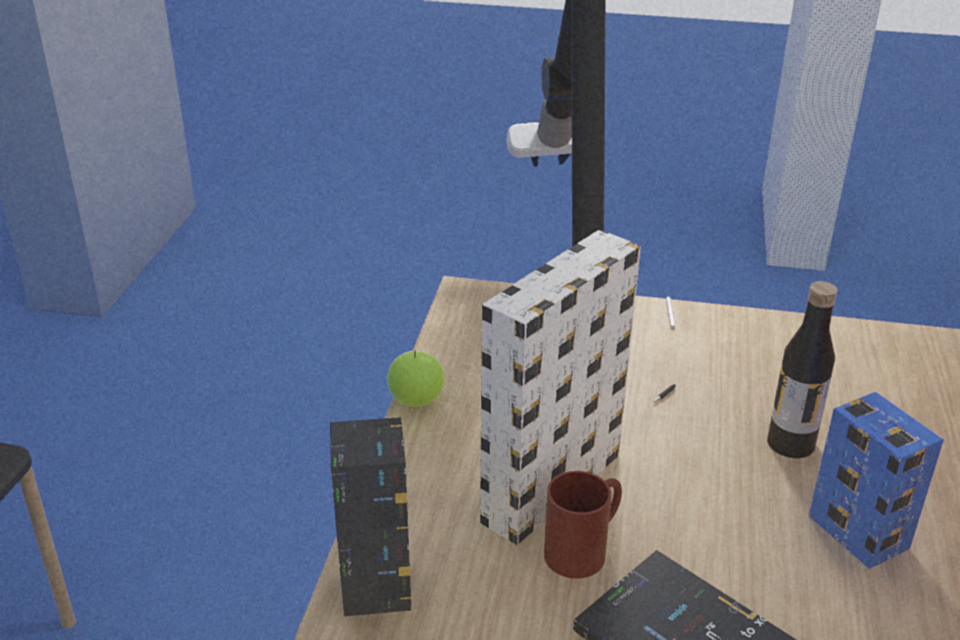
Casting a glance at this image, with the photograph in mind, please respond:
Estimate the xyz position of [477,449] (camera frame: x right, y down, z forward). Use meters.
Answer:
(-0.003, 0.162, 1.382)

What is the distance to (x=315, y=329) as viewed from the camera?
10.601 ft

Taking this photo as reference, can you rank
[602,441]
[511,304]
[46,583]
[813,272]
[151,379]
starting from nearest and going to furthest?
[511,304]
[602,441]
[46,583]
[151,379]
[813,272]

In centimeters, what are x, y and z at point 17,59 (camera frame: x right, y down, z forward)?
(-119.5, -67.3, 284.8)

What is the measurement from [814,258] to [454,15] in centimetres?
277.4

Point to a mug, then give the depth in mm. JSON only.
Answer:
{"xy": [579, 532], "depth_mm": 1164}

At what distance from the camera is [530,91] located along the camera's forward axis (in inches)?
187.91

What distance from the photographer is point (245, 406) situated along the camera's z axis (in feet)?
9.60

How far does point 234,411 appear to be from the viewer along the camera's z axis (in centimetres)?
290.8

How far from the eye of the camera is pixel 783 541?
125.2 cm

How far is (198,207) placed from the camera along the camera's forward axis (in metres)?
3.86

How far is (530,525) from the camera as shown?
4.102 ft

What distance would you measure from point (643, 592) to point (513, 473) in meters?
0.18

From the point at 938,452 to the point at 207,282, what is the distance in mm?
2657

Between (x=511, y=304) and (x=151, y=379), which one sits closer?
(x=511, y=304)

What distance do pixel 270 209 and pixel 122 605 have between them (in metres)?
1.80

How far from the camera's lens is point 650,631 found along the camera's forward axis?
1122 mm

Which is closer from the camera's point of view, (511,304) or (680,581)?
(511,304)
